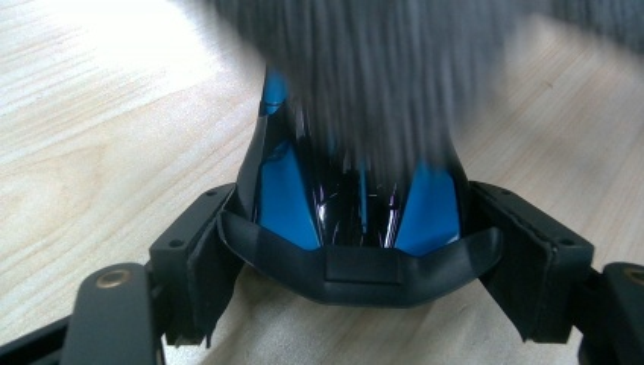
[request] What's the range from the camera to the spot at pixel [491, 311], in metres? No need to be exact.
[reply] 0.10
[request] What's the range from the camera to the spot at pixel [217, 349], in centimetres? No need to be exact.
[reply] 9
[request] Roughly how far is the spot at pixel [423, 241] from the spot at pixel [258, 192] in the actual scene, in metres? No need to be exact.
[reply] 0.04
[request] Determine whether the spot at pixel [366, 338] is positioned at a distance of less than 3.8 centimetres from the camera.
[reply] no
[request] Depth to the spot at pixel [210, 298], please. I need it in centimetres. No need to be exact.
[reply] 7
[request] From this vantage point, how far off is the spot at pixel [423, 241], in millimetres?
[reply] 74
